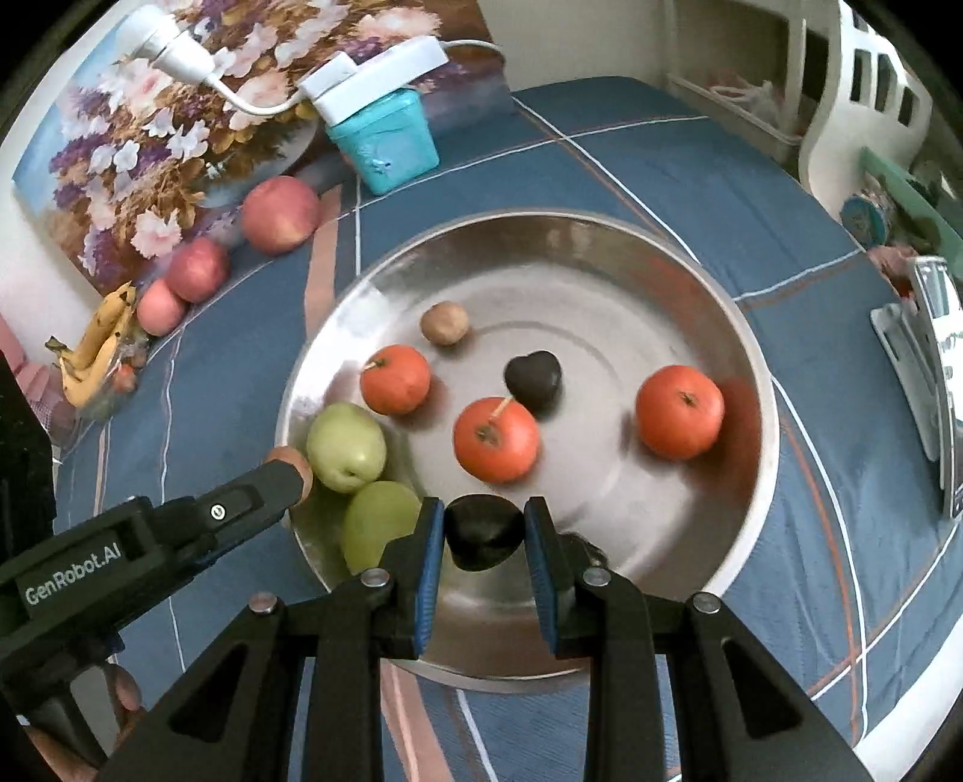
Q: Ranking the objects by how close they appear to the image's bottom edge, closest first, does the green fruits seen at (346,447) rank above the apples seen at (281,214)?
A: yes
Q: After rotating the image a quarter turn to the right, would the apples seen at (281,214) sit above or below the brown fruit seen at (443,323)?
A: above
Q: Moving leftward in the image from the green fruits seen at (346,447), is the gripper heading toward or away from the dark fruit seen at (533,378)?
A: away from
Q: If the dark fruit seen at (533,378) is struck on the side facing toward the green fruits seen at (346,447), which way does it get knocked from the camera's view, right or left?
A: right
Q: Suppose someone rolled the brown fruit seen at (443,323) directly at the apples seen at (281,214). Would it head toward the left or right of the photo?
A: left
